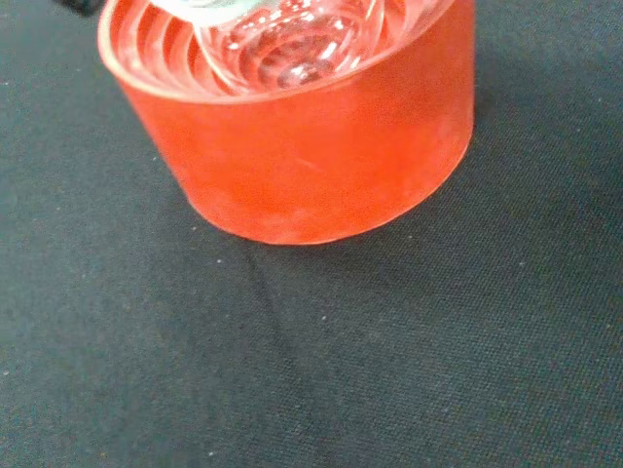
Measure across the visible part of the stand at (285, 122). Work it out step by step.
True span ~ 8.6 cm
Edge pixels: (142, 122), (472, 122)
Span in pixels = 472 - 142 = 330 px
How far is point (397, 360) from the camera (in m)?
0.13
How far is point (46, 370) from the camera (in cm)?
15.2
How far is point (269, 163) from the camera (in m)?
0.13
